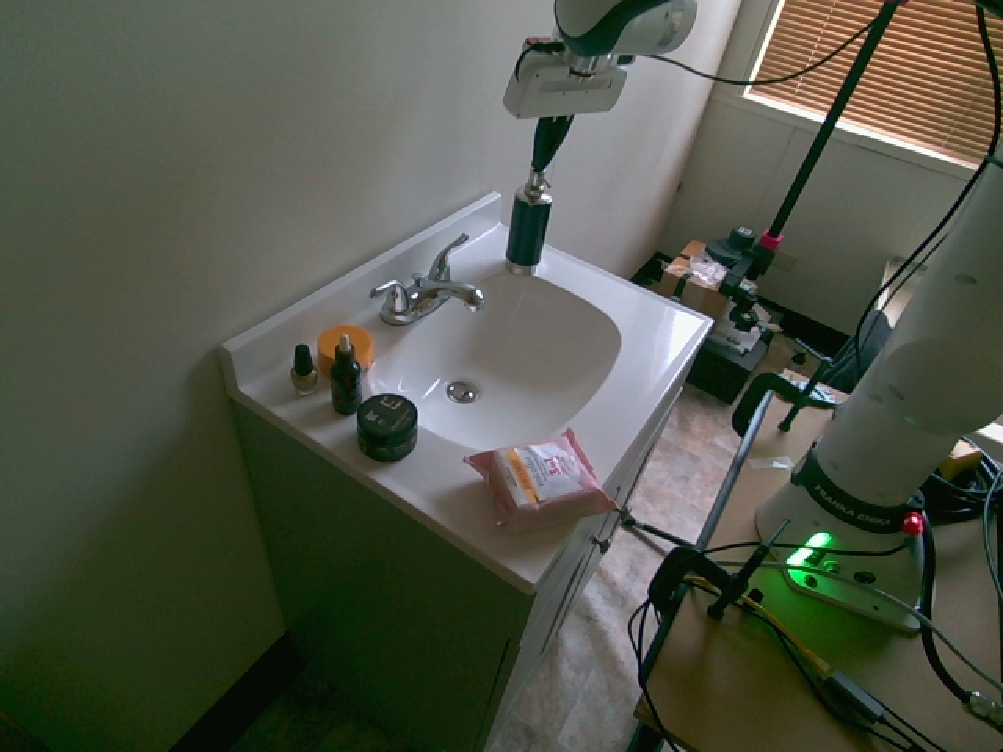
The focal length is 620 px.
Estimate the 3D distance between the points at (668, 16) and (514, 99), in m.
0.218
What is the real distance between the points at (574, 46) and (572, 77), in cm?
14.9
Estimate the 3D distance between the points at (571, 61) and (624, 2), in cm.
18.6
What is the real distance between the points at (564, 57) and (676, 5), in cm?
16.2
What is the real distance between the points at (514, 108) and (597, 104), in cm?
15.9
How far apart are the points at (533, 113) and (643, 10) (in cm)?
24.5
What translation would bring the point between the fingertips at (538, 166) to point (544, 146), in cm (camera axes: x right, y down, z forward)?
0.7, -1.6, -4.5
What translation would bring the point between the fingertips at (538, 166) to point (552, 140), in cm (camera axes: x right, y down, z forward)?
1.9, -2.5, -4.5
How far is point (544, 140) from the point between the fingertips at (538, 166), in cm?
5.7
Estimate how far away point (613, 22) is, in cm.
66.0
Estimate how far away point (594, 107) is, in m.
0.926
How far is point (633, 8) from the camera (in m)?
0.640
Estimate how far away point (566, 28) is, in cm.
69.4
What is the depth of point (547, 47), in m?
0.810
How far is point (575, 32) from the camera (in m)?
0.687
